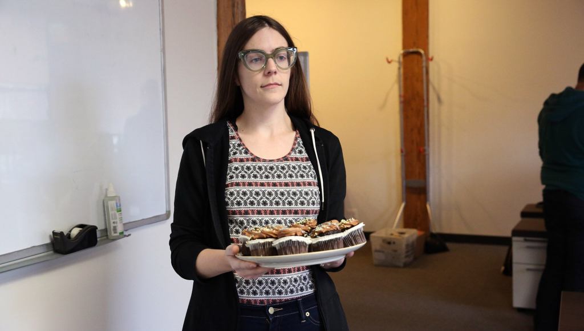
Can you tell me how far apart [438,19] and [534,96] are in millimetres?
1393

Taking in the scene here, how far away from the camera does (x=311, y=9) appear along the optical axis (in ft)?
23.1

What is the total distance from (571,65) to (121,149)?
535 centimetres

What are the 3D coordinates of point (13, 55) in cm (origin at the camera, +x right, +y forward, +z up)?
(-80, 159, 32)

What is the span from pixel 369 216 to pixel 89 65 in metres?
5.46

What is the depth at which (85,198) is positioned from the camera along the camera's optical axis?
192 cm

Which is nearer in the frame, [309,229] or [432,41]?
[309,229]

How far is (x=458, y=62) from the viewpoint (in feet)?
21.1

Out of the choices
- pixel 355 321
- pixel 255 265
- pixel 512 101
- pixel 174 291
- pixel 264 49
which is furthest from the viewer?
pixel 512 101

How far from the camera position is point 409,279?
5023 mm

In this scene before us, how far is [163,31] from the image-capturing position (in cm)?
242

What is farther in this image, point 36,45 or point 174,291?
point 174,291

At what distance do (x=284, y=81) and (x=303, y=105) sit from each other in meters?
0.20

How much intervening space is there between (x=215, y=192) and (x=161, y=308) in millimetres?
1232

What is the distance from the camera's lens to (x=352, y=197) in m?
7.10

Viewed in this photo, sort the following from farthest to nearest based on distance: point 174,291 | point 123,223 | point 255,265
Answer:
point 174,291 → point 123,223 → point 255,265

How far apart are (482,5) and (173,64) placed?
4788 mm

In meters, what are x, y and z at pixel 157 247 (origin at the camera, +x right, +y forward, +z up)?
(-0.58, 2.40, -0.35)

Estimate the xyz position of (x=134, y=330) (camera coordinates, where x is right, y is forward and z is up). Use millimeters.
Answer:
(-634, 2236, -664)

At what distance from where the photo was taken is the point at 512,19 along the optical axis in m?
6.14

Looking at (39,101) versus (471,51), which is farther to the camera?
(471,51)

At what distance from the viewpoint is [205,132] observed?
4.79ft

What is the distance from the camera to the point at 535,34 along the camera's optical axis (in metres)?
6.04
